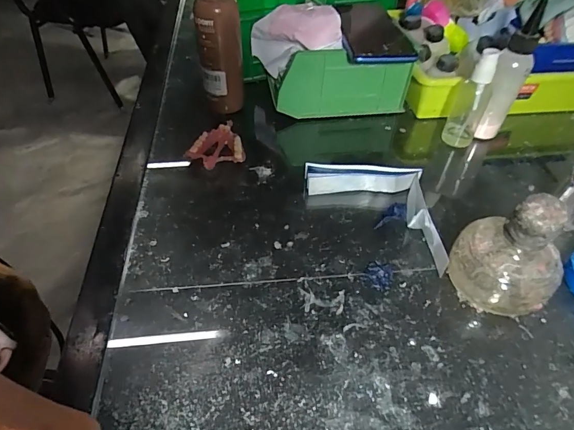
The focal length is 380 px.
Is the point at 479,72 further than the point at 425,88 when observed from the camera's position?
No

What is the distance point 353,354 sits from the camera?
0.283 meters

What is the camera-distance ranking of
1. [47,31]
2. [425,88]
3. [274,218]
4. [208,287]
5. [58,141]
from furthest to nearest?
[47,31] > [58,141] > [425,88] > [274,218] > [208,287]

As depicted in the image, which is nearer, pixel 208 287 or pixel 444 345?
pixel 444 345

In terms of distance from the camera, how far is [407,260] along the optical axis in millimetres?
343

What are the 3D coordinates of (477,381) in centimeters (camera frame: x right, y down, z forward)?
(13.5, 11.8, 27.3)

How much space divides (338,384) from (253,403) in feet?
0.197

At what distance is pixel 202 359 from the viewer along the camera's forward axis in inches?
10.89

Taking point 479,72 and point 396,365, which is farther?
point 479,72

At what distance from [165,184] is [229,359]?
204 mm

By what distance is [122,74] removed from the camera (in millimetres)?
2274

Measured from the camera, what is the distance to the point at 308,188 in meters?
0.392

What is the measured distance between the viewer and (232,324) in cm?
29.7

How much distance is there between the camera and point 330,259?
0.341m

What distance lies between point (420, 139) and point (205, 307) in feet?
1.192

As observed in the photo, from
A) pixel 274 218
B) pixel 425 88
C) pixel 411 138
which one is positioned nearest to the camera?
pixel 274 218

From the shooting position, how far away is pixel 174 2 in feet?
2.856

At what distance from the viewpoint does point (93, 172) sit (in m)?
1.577

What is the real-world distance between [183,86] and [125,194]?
22.0 cm

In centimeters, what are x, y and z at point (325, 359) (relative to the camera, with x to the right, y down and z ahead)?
(2.8, 10.6, 28.0)

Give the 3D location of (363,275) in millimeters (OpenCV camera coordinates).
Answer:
(65, 52, 330)

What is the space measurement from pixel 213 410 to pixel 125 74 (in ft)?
7.855

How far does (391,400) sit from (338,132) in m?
0.344
